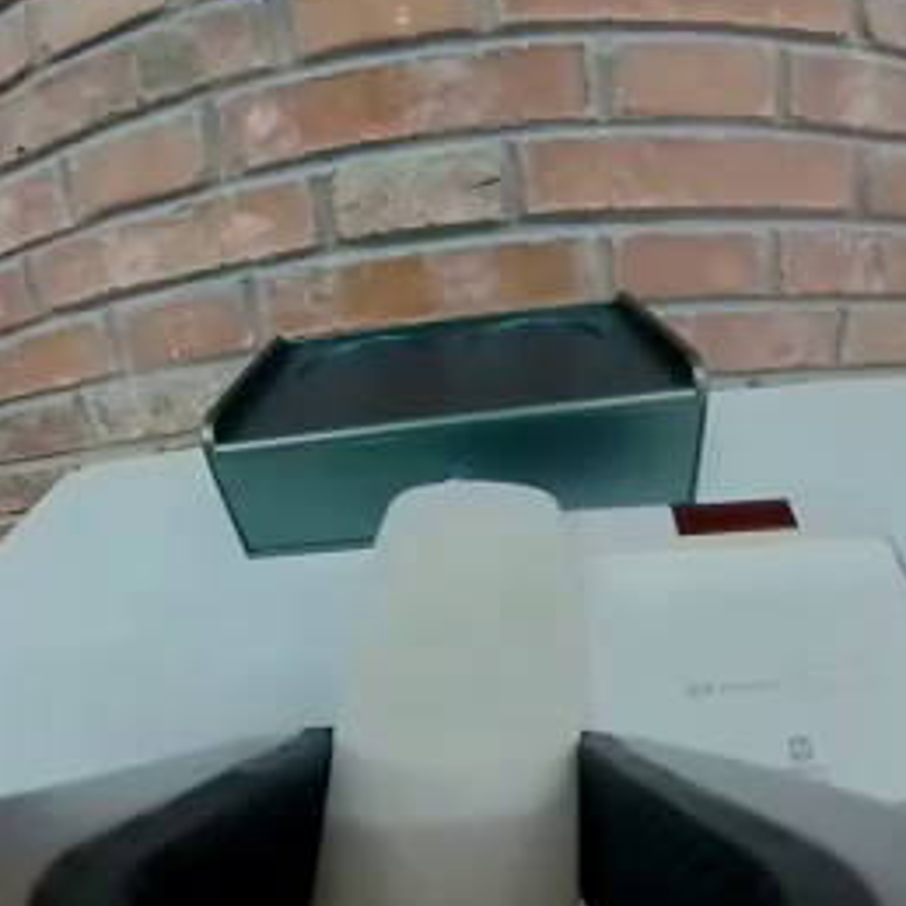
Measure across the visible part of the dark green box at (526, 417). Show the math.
Physical span ≈ 24.1 cm
Endpoints: (208, 458), (708, 394)
Span in pixels = √((708 − 208)² + (458 − 394)²) = 504 px
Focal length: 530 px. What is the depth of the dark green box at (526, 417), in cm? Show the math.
Distance = focal length × physical span / span in pixels = 530 × 24.1 / 504 = 25.3 cm
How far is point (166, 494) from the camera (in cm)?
36.9
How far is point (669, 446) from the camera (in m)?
0.24
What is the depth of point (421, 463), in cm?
24.9
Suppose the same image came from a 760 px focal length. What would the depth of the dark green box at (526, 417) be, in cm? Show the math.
Distance = focal length × physical span / span in pixels = 760 × 24.1 / 504 = 36.3 cm
